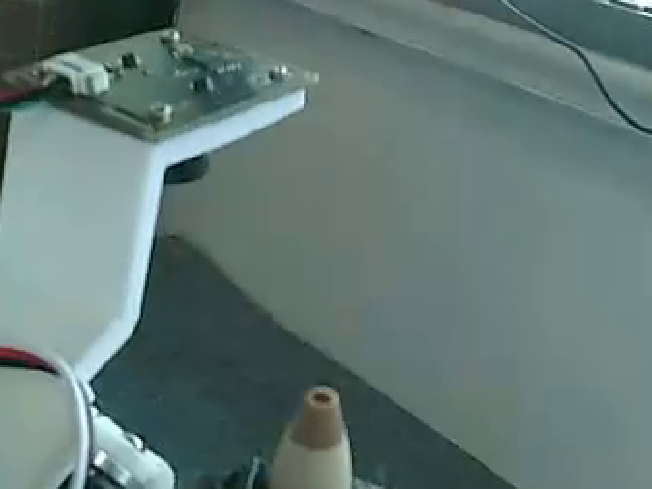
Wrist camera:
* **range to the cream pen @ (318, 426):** 11.6 cm
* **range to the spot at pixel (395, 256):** 57.4 cm
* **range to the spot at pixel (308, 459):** 11.6 cm
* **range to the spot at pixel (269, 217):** 65.6 cm
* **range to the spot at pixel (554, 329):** 49.7 cm
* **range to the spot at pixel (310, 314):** 64.1 cm
